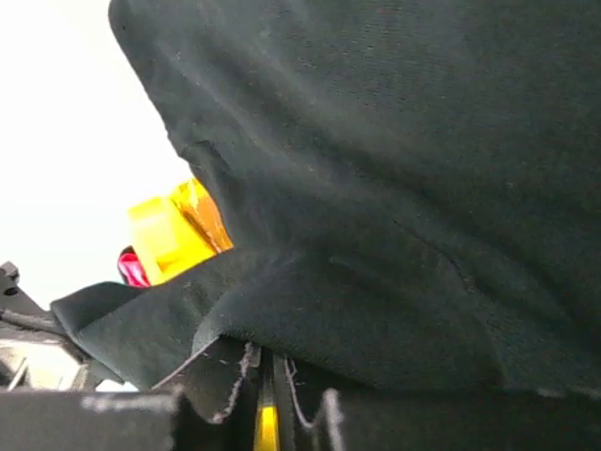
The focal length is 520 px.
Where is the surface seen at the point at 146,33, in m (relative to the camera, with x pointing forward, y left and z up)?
(0.215, 0.065, 0.081)

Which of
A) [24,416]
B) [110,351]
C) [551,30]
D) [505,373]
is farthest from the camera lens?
[110,351]

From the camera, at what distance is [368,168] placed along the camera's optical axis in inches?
4.76

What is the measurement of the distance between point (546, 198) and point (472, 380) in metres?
0.043

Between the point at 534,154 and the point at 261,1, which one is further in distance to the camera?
the point at 261,1

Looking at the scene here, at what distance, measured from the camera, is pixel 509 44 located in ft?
0.264

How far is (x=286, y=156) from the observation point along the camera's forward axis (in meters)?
0.145

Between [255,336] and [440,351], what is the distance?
1.62 inches

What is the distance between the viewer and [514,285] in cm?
10.2

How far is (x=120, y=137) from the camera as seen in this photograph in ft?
2.161

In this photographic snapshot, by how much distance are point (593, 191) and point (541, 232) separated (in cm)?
1.3

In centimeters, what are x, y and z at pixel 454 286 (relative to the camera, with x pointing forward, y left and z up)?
(11.6, -3.4, -1.4)

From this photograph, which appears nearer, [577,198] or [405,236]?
[577,198]

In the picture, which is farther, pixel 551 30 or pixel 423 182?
pixel 423 182

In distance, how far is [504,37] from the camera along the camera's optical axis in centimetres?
8.0

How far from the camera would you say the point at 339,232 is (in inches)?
5.47

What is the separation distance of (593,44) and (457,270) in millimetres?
54

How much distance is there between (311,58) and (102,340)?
0.140m

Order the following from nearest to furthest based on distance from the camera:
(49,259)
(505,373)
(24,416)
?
(24,416)
(505,373)
(49,259)

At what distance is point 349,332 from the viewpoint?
119mm

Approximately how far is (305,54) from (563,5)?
5.5 cm

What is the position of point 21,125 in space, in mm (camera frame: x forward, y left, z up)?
(610, 340, 122)

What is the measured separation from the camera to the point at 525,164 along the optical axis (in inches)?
3.49
